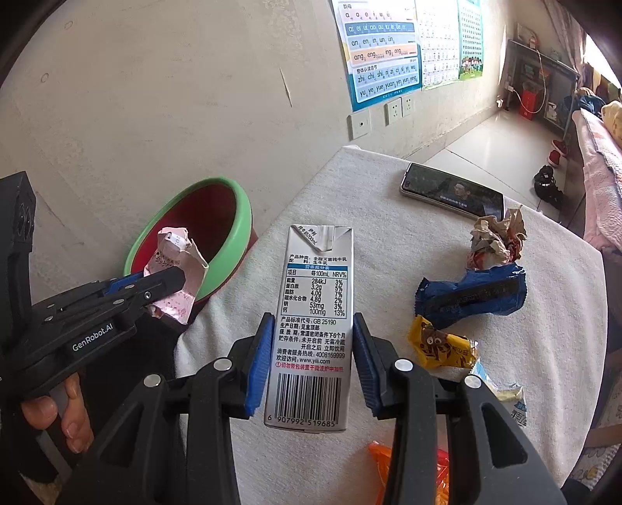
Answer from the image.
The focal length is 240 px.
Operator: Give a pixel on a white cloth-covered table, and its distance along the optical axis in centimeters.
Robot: (311,458), 17 cm
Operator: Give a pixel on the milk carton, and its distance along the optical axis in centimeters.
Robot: (314,322), 11 cm
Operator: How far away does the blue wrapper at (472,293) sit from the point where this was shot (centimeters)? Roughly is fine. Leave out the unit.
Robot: 18
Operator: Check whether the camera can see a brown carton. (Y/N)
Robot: N
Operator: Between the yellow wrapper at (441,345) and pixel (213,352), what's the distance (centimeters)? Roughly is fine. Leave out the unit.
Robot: 24
